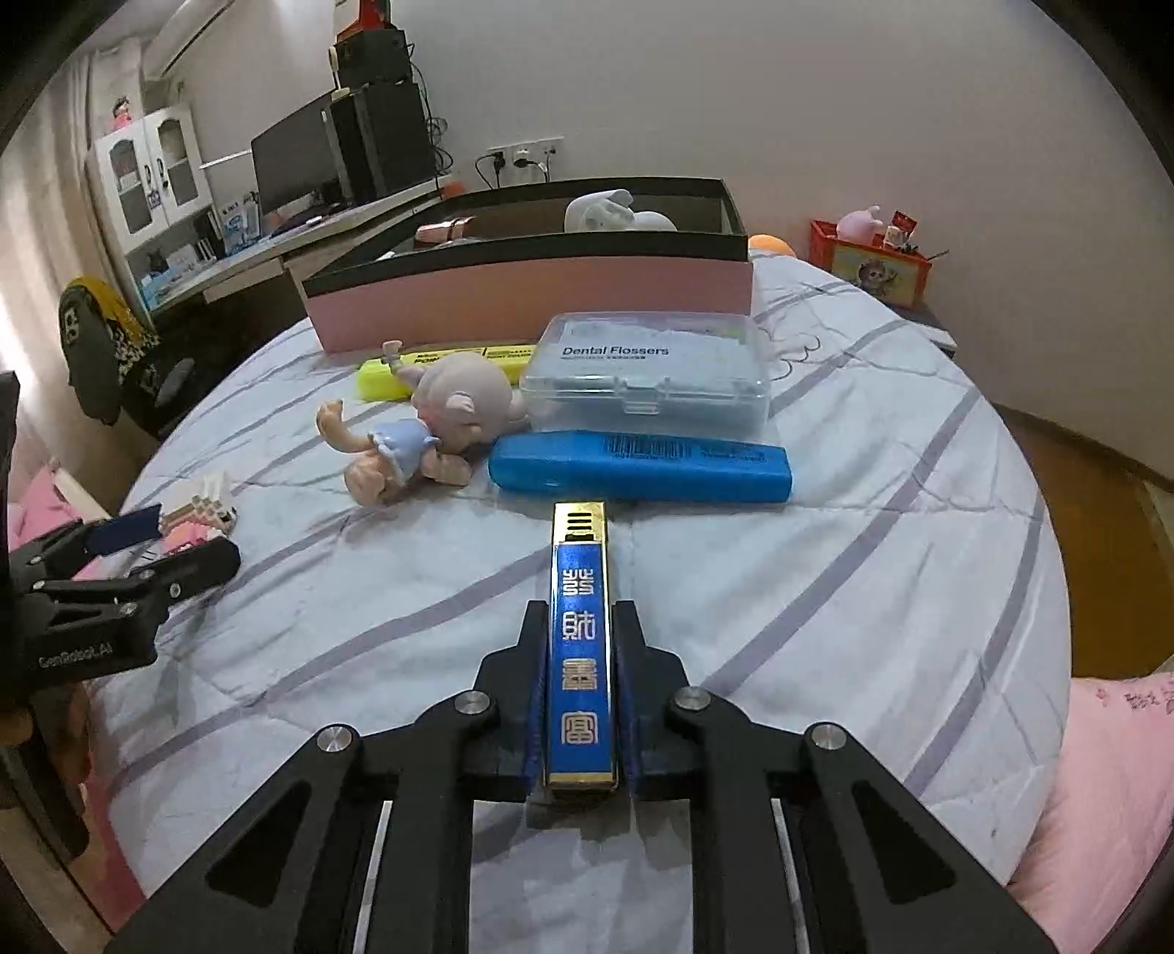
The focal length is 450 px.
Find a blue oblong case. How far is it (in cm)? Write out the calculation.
Location: (637, 470)
Endpoints: (488, 462), (791, 471)
Size in pixels = √((791 − 488)² + (471 − 462)²) = 303 px
True size ≈ 10.1 cm
Distance from the camera = focal length × true size ÷ size in pixels = 450 × 10.1 ÷ 303 = 15.0 cm
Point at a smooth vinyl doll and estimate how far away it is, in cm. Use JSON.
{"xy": [433, 425], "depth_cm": 16.1}
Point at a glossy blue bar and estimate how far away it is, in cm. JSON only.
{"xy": [582, 610], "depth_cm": 10.6}
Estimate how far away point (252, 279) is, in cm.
99.6
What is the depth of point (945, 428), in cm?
15.2
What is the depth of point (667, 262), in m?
0.19
